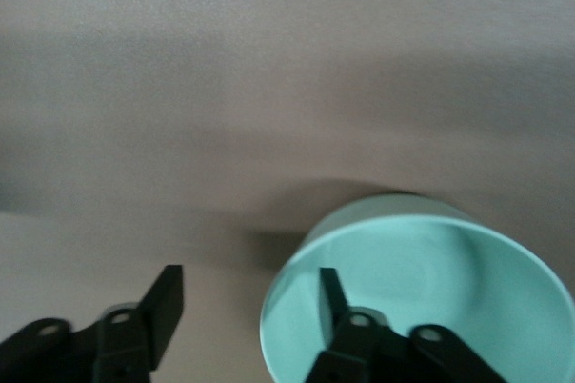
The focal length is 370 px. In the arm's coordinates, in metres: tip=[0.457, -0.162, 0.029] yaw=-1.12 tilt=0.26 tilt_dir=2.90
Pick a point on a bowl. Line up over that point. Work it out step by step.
Bowl: pixel (441, 284)
Where the gripper would land: (264, 257)
Gap right in the image ≈ 0.090 m
Gap up in the image ≈ -0.006 m
Image right, in the arm's axes = (cos(yaw), sin(yaw)) = (cos(-1.12), sin(-1.12)) = (0.436, -0.900)
Image up, in the arm's axes = (-sin(yaw), cos(yaw)) = (0.900, 0.436)
Move = gap right × image right + gap up × image up = 0.090 × (0.436, -0.900) + (-0.006) × (0.900, 0.436) = (0.034, -0.084) m
New position = tip + move = (0.457, -0.162) + (0.034, -0.084) = (0.491, -0.246) m
Length of the move = √(0.034² + (-0.084)²) = 0.091 m
Lined up to begin with (within 0.02 m)? 0.091 ≥ 0.02, so no
